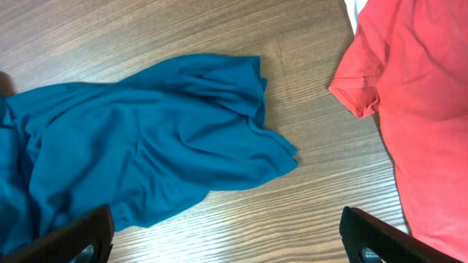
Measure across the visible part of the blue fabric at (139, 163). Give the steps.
Real size ≈ 24.5 cm
Endpoints: (121, 81), (153, 223)
Size in the image = √((153 − 121)² + (223 − 81)²) = 146 px
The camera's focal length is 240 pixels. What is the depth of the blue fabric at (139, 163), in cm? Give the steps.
Depth = focal length × real size / size in the image = 240 × 24.5 / 146 = 40.3 cm
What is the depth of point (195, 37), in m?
0.360
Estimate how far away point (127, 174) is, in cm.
40.2
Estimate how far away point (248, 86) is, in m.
0.355
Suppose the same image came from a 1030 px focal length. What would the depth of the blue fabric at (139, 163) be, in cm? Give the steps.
Depth = focal length × real size / size in the image = 1030 × 24.5 / 146 = 172.8 cm
